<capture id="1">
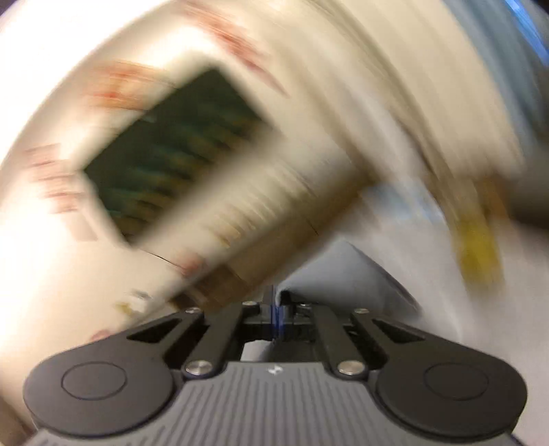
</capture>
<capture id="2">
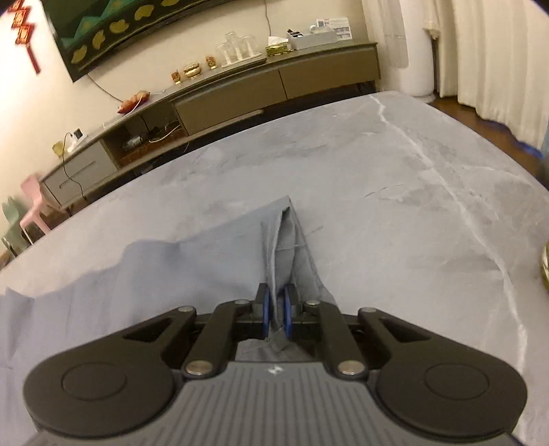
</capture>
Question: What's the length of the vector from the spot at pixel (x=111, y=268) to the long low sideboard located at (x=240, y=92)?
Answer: 124 cm

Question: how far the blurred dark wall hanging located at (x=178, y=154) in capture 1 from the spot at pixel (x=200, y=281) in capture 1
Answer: 92 cm

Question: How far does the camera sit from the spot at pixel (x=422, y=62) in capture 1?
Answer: 117 cm

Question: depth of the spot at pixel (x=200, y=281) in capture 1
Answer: 172 cm

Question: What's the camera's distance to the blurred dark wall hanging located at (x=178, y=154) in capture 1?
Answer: 166 cm

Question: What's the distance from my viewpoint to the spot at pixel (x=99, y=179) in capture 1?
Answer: 158 cm

